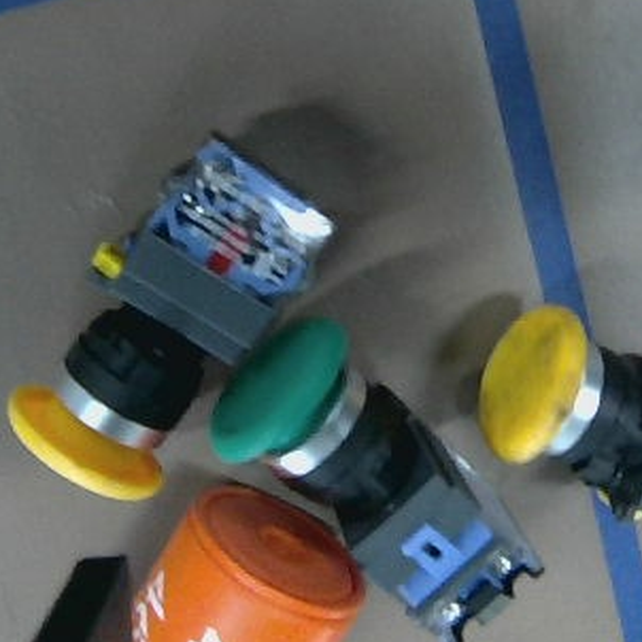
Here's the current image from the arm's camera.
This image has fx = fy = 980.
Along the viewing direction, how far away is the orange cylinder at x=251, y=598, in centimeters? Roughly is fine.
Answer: 21
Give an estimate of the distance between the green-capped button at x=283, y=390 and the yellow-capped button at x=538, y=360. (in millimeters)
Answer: 59
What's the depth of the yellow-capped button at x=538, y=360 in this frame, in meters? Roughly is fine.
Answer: 0.22
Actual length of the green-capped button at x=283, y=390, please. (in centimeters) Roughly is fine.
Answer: 4
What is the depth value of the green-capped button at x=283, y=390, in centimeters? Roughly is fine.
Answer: 21
